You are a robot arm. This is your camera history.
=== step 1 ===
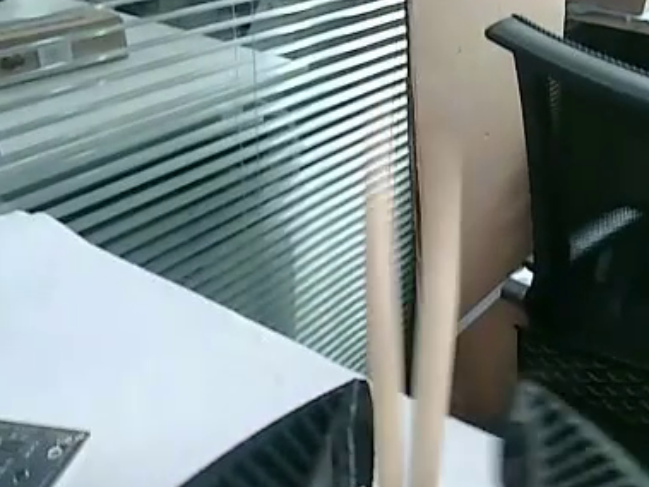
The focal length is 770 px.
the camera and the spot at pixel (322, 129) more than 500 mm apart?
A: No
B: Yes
B
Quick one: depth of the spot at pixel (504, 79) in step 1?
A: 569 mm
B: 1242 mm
B
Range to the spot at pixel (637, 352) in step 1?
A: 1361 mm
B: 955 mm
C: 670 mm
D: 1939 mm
C
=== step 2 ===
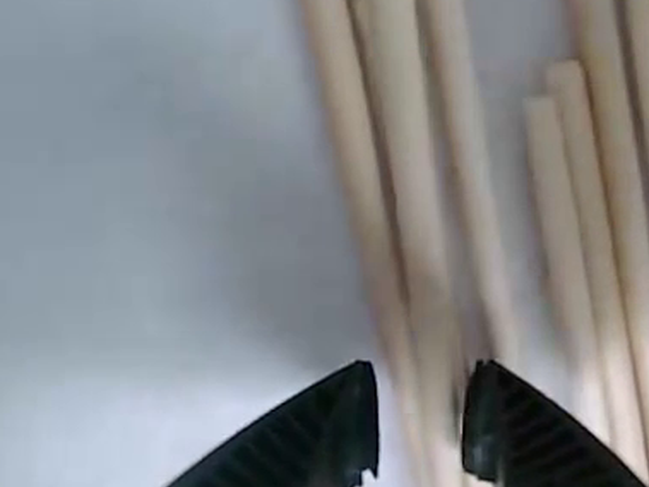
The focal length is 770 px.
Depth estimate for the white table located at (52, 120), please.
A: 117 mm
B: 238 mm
A
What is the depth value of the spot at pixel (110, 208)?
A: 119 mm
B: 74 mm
A
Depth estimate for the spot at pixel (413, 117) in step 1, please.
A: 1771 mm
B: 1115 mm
B
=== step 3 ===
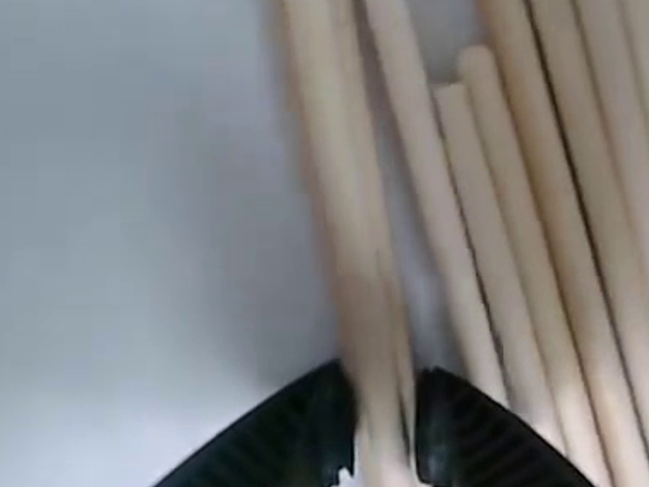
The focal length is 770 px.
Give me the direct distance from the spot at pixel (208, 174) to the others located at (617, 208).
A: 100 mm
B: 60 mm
B
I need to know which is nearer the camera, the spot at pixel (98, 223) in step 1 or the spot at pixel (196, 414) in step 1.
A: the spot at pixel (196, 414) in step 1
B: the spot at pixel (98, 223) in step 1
A
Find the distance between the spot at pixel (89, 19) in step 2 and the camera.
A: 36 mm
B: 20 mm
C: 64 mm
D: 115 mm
D
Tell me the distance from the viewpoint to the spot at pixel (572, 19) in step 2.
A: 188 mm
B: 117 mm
B
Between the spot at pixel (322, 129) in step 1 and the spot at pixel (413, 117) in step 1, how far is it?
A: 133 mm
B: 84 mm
A
